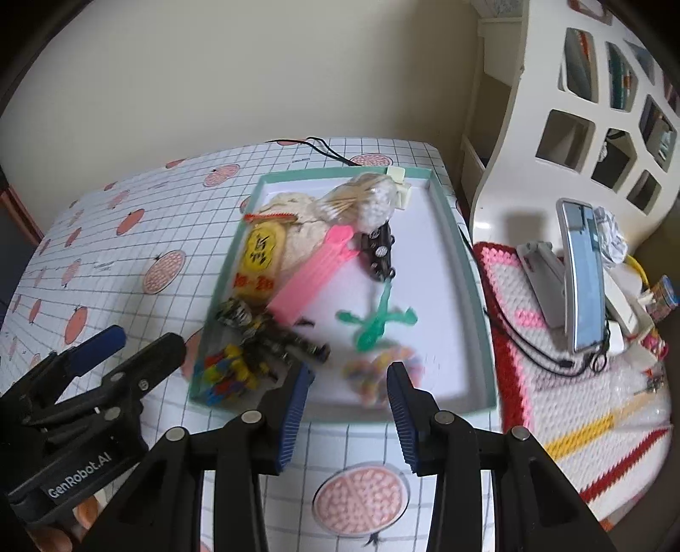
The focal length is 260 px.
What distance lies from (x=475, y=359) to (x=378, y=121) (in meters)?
0.492

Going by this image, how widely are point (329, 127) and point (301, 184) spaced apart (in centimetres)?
25.7

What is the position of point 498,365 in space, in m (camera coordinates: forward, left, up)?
(0.207, -0.142, -0.061)

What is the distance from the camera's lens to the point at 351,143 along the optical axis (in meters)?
0.410

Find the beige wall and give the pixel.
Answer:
[255, 63]

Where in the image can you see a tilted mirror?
(579, 272)

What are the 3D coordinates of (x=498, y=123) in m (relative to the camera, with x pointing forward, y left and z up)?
(0.378, -0.316, 0.362)

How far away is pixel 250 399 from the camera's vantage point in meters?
0.187

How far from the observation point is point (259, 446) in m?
0.067

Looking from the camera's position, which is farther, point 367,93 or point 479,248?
point 367,93

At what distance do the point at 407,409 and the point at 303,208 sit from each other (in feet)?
0.732

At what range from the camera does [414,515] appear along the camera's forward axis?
0.468ft

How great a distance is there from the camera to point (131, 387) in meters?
0.076

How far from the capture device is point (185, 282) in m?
0.263

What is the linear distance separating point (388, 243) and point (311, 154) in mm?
271

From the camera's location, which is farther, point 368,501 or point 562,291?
point 562,291

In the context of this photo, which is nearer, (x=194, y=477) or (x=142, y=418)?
(x=194, y=477)

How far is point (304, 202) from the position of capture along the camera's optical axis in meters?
0.286

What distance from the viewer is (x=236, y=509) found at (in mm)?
41
